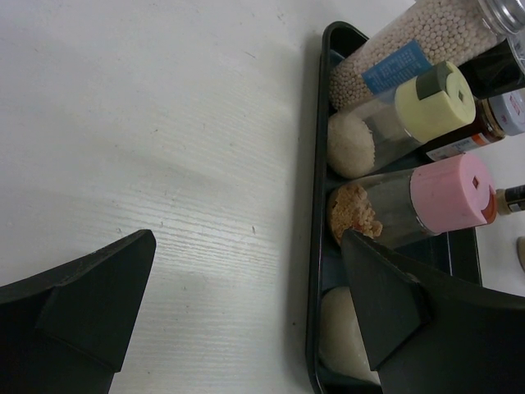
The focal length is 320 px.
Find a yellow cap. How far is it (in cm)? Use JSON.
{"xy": [435, 103], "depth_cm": 20.8}
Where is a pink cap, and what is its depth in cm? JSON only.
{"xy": [453, 194], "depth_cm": 19.3}
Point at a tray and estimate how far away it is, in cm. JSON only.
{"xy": [451, 252], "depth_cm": 36.7}
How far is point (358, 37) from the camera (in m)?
0.324
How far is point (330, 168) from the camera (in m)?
0.287
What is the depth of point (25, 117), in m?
0.169
